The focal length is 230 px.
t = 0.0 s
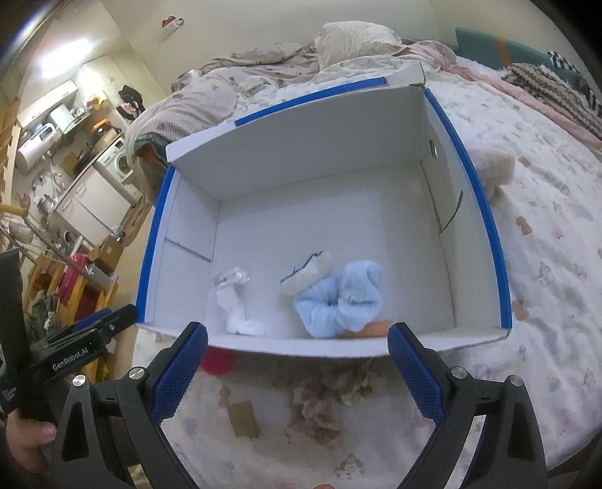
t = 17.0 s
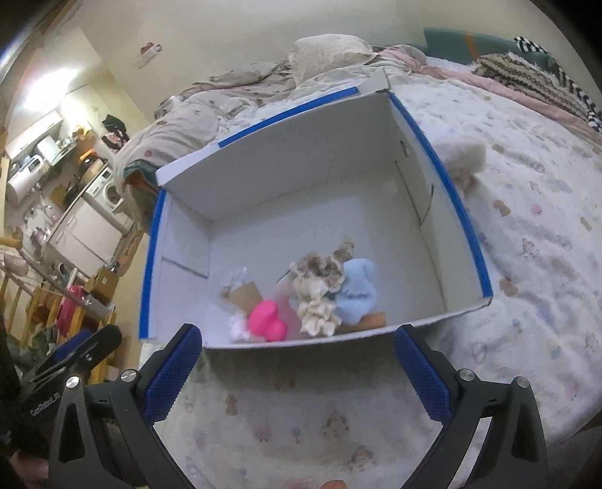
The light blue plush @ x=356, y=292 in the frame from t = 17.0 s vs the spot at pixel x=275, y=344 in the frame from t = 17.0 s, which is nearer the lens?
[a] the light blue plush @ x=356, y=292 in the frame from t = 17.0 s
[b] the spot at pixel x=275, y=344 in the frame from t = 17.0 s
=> b
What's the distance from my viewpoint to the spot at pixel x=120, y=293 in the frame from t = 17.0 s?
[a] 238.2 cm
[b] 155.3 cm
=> b
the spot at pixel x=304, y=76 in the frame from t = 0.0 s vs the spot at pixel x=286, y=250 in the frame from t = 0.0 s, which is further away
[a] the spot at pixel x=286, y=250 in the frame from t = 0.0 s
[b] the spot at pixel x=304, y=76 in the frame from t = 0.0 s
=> b
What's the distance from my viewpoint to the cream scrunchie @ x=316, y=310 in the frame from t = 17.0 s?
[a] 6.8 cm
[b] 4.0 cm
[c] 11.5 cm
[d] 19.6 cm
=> d
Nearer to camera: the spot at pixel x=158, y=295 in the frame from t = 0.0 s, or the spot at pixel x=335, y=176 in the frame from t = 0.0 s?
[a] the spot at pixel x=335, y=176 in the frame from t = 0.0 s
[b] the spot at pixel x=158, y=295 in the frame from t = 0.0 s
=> b
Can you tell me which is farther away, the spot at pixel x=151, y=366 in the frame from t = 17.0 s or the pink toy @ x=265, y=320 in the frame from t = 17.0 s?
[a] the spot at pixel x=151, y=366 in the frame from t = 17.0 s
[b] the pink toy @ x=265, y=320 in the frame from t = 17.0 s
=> b
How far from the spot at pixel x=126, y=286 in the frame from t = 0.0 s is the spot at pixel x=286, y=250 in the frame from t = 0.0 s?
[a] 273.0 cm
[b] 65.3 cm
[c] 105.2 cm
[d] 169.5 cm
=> d
